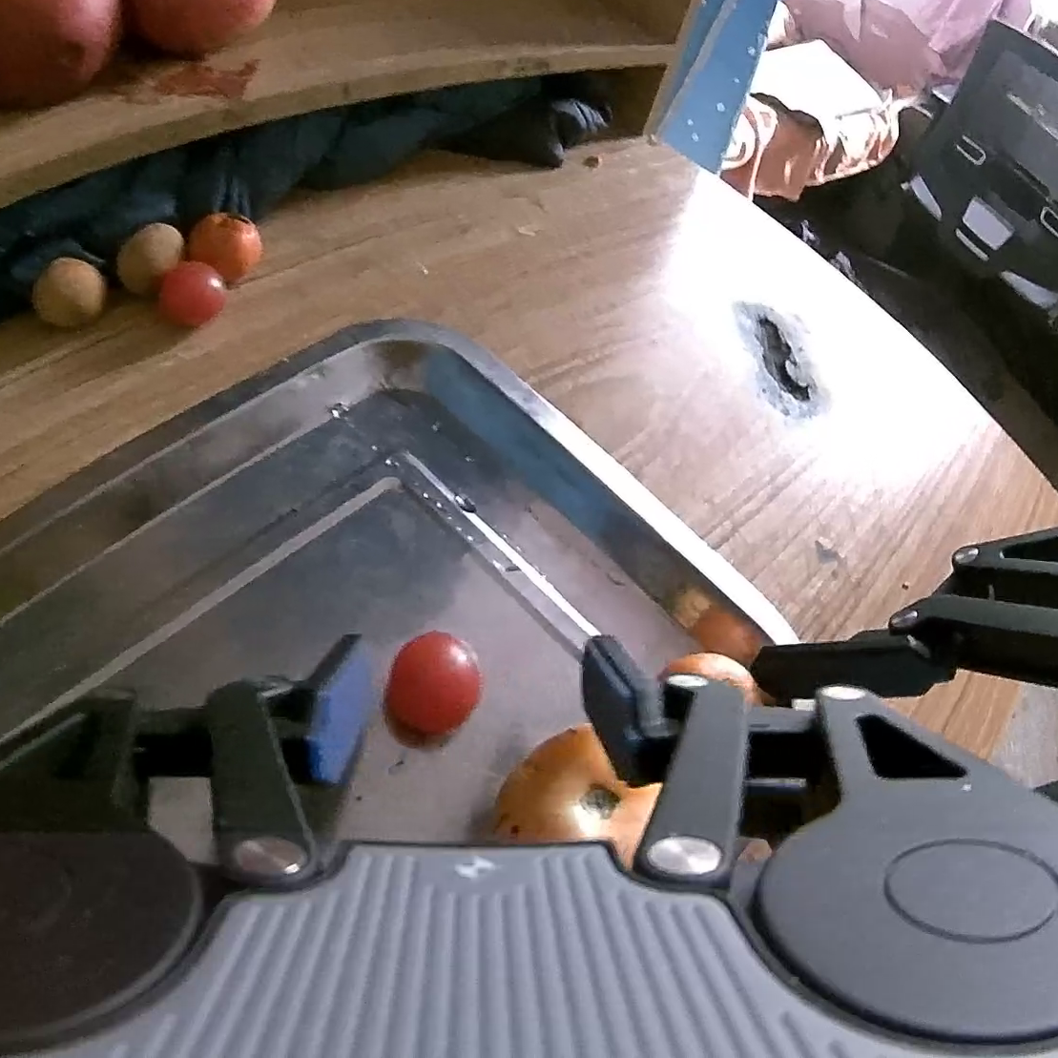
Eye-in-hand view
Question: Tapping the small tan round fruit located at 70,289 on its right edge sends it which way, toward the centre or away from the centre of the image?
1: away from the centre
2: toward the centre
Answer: 1

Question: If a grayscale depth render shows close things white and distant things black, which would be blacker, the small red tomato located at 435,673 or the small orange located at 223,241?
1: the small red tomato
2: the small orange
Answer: 2

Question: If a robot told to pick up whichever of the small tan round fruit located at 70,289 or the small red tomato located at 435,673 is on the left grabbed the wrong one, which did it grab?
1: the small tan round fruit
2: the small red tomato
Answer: 2

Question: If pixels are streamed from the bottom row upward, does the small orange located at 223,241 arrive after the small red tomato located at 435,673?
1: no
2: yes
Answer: 2

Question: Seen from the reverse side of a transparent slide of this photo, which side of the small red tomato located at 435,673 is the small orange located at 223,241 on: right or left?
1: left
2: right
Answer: 2

